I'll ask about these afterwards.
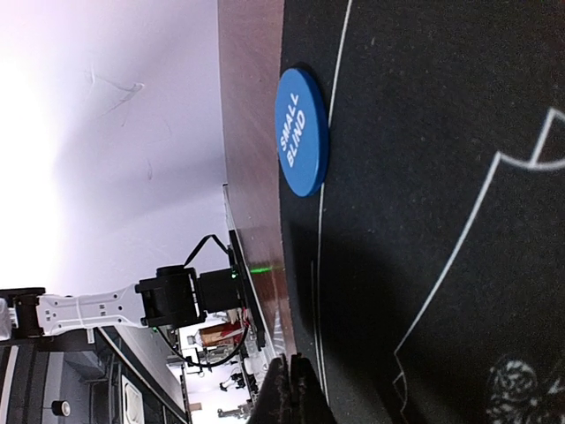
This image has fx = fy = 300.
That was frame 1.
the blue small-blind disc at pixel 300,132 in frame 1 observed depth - 10.3cm
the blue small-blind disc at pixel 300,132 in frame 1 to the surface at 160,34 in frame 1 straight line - 41.9cm
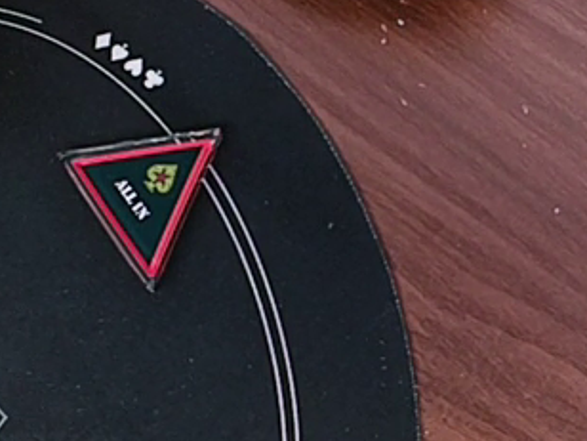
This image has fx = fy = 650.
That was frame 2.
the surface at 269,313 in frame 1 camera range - 28.8cm
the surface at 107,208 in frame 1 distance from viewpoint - 52.4cm
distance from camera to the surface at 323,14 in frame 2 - 28.3cm
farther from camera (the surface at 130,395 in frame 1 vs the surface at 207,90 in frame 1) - the surface at 130,395 in frame 1
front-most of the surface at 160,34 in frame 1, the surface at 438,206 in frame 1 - the surface at 438,206 in frame 1
